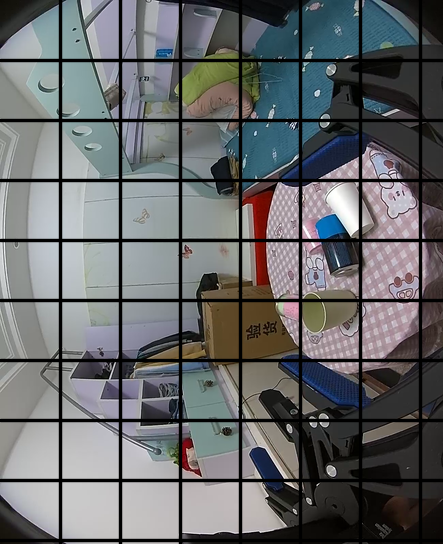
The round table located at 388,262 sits 27.9 centimetres from the camera.
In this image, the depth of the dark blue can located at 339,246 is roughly 34.0 centimetres.
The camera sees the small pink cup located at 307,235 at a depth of 42.9 centimetres.
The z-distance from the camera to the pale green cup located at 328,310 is 32.9 centimetres.
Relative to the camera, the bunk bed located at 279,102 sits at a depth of 88.9 centimetres.
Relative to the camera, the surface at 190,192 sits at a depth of 182.7 centimetres.
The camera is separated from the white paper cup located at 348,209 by 30.4 centimetres.
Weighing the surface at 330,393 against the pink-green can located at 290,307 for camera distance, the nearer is the surface at 330,393.
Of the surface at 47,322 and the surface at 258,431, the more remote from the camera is the surface at 47,322.
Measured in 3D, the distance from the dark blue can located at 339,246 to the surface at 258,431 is 86.0 centimetres.
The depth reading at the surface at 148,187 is 172.5 centimetres.
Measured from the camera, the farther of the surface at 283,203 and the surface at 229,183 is the surface at 229,183.
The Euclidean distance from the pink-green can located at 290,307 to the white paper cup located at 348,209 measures 28.7 centimetres.
